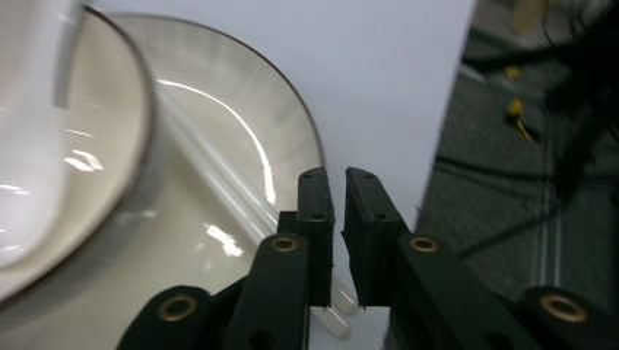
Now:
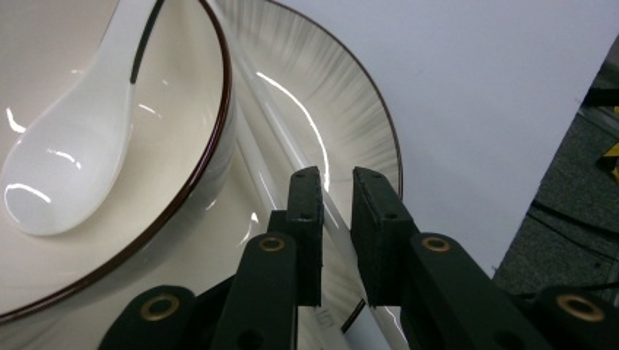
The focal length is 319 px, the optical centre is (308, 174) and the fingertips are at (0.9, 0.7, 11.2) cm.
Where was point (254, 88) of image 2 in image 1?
[181, 102]
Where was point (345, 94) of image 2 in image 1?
[260, 89]
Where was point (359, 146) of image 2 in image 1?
[282, 133]
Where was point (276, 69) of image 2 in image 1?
[198, 79]
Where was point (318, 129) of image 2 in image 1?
[247, 124]
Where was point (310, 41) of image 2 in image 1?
[220, 49]
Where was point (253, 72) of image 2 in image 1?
[173, 85]
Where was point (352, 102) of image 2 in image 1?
[267, 95]
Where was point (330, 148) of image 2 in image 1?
[262, 139]
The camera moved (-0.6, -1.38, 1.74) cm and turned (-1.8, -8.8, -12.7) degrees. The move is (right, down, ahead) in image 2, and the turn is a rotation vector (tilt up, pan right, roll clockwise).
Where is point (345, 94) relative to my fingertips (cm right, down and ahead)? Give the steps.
Match in image 1: (260, 89)
Lens distortion: small
Corrected for the turn = (260, 89) rotated by (1.8, 8.8, 12.7) degrees = (330, 76)
Shift in y = 76 - 94 = -18 px
Pixels from centre = 76 - 174 = -98 px
Depth = (focal length * move down - pixels from centre * move ahead) / shift = (319 * (-1.38) - (-98) * 1.74) / (-18) = (-440.22 - (-170.52)) / (-18) = -269.7 / (-18) = 15.0 cm
Right of the camera = (x - centre x) * depth / focal length = (345 - 308) * 15.0 / 319 = 1.7 cm
Down from the camera = (y - centre y) * depth / focal length = (94 - 174) * 15.0 / 319 = -3.8 cm
Offset = (right, down, depth) - fingertips = (1.7, -3.8, 15.0) - (0.9, 0.7, 11.2) = (0.8, -4.5, 3.8) cm
Between the fingers? no
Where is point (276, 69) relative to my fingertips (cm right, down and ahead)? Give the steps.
Match in image 1: (198, 79)
Lens distortion: small
Corrected for the turn = (198, 79) rotated by (1.8, 8.8, 12.7) degrees = (273, 55)
Shift in y = 55 - 69 = -14 px
Pixels from centre = 55 - 174 = -119 px
Depth = (focal length * move down - pixels from centre * move ahead) / shift = (319 * (-1.38) - (-119) * 1.74) / (-14) = (-440.22 - (-207.06)) / (-14) = -233.16 / (-14) = 16.7 cm
Right of the camera = (x - centre x) * depth / focal length = (276 - 308) * 16.7 / 319 = -1.7 cm
Down from the camera = (y - centre y) * depth / focal length = (69 - 174) * 16.7 / 319 = -5.5 cm
Offset = (right, down, depth) - fingertips = (-1.7, -5.5, 16.7) - (0.9, 0.7, 11.2) = (-2.6, -6.2, 5.5) cm
Between the fingers? no
